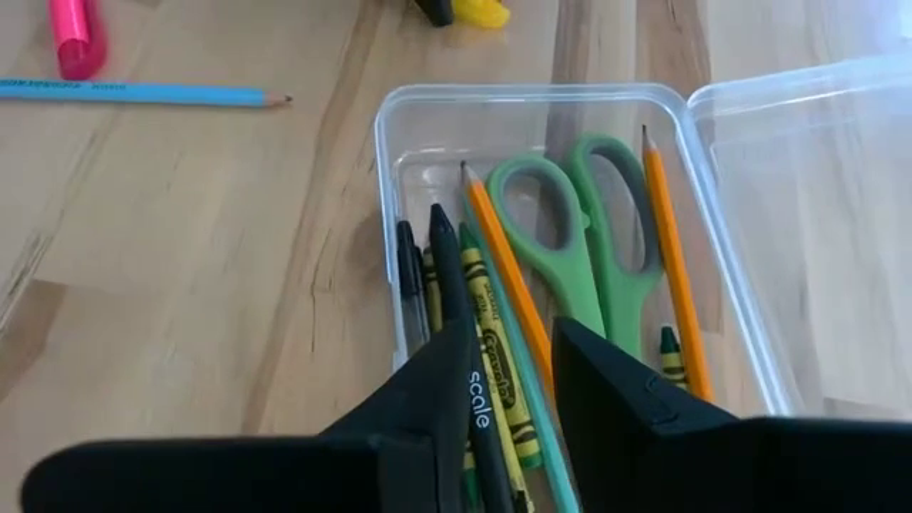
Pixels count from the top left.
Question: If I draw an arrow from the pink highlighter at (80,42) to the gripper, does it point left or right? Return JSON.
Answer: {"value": "right"}

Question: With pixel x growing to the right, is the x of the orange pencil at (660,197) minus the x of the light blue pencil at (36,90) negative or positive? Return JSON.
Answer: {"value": "positive"}

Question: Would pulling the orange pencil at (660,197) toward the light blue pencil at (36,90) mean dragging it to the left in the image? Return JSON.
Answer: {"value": "yes"}

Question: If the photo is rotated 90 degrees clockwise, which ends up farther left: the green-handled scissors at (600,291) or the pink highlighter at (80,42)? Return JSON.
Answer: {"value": "the green-handled scissors"}

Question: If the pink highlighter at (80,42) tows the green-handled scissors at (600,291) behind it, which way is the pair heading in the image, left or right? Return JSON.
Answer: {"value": "left"}

